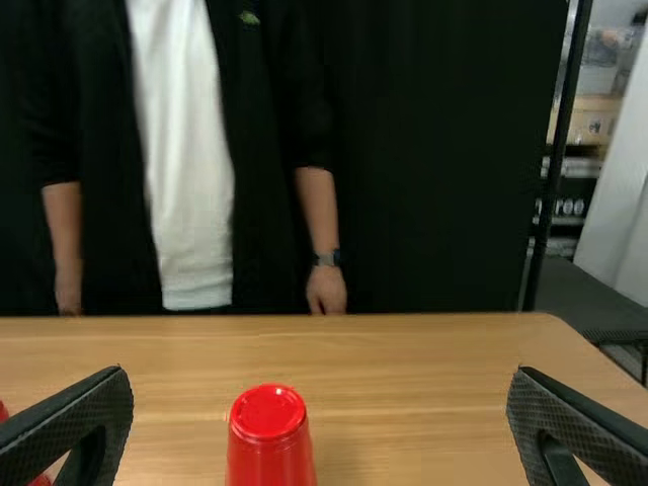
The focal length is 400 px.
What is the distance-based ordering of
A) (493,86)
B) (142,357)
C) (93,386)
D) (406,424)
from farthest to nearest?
(493,86) > (142,357) > (406,424) > (93,386)

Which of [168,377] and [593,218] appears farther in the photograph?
[593,218]

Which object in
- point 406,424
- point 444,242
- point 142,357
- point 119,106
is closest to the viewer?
point 406,424

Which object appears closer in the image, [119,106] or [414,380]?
[414,380]

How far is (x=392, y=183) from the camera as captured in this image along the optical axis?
92.0 cm

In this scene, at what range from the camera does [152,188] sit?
660 mm

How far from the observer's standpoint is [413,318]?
27.12 inches

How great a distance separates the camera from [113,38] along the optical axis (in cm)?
58.7

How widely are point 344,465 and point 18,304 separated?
771 mm

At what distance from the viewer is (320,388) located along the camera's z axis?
517mm

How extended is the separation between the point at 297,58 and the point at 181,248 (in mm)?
392

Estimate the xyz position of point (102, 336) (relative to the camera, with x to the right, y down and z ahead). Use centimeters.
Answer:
(-34.4, 14.7, 62.5)

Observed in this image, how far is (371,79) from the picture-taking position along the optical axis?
83.9 cm

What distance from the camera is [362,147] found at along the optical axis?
88.2cm

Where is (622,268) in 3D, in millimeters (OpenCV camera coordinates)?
(1508, 119, 1923)

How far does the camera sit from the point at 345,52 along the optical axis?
0.813 meters

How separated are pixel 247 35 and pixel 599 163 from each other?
2171 mm

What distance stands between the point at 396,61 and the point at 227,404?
2.433ft

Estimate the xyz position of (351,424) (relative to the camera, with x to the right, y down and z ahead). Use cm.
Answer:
(4.0, 21.1, 45.8)

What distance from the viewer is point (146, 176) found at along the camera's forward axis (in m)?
0.656

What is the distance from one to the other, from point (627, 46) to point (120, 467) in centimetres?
267.8

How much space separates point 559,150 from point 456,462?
0.900m

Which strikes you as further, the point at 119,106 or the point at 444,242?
the point at 444,242
